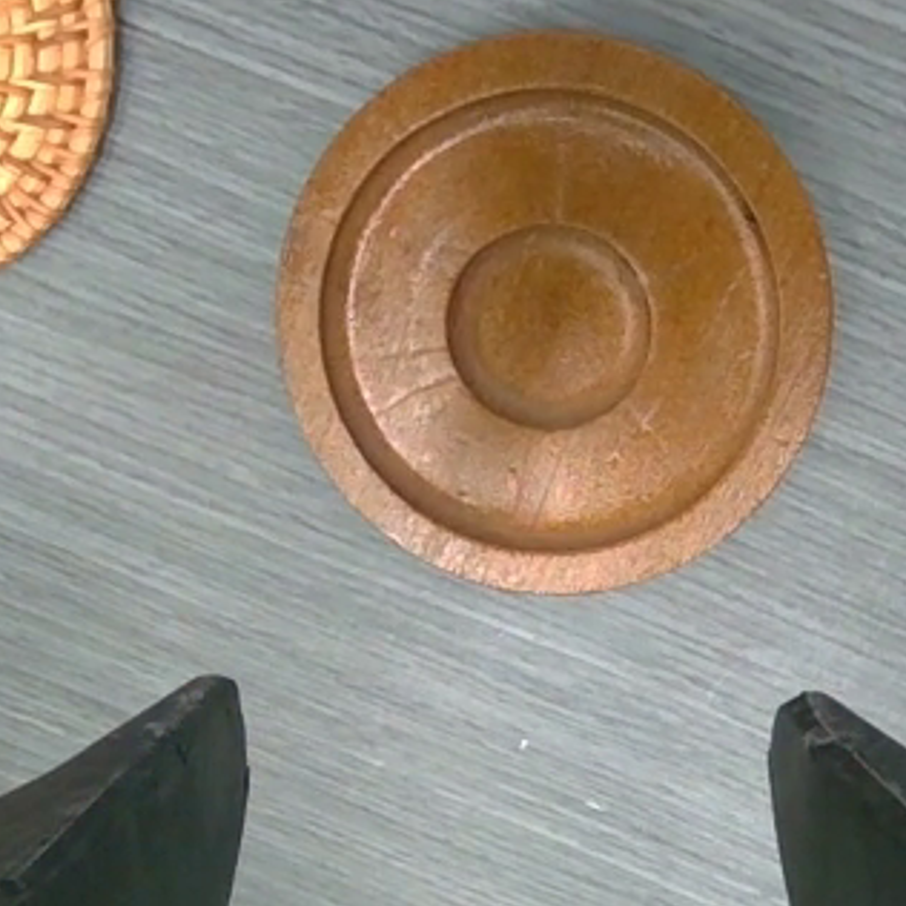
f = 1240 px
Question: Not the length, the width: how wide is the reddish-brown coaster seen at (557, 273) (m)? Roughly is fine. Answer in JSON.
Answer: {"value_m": 0.11}

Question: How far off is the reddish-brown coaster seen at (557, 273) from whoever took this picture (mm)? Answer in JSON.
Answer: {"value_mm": 245}

